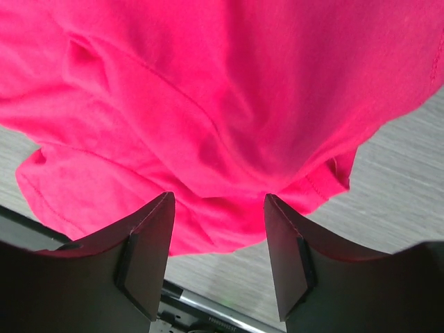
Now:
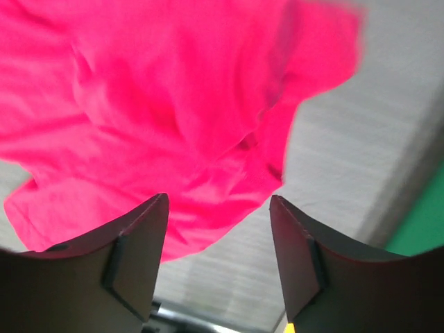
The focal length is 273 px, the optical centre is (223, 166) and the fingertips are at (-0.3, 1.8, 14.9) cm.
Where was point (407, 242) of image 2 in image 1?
out of view
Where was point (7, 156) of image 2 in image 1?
[10, 123]
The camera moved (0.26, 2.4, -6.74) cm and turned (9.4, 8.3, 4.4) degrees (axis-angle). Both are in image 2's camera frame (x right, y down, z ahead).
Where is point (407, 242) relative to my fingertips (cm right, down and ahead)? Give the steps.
In image 1: out of view, so can't triangulate
Depth by eye ≈ 23.0 cm
Right of the camera ≈ 15.8 cm
Down from the camera ≈ 6.5 cm
From the fingertips = (right, down, depth) - fingertips = (15.8, 6.5, 23.0) - (-0.3, 1.8, 14.9) = (16.1, 4.7, 8.1) cm
Would the fingertips close on that exact spot? no
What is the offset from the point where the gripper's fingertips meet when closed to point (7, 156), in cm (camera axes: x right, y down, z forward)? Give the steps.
In image 1: (10, 123)
Lens distortion: small
Without the rotation = (10, 123) rotated by (-9.4, -8.3, -4.4) degrees = (-61, 186)
Shift in x = -61 - 7 = -68 px
Pixels from centre = -61 - 223 = -284 px
Depth = (focal length × move right - pixels from centre × move ahead) / shift = (273 × 0.26 - (-284) × (-6.74)) / (-68) = (70.98 - 1914.16) / (-68) = -1843.18 / (-68) = 27.1 cm
Right of the camera ≈ -21.7 cm
Down from the camera ≈ -1.0 cm
From the fingertips = (right, down, depth) - fingertips = (-21.7, -1.0, 27.1) - (-0.3, 1.8, 14.9) = (-21.4, -2.8, 12.2) cm
Would the fingertips close on that exact spot? no
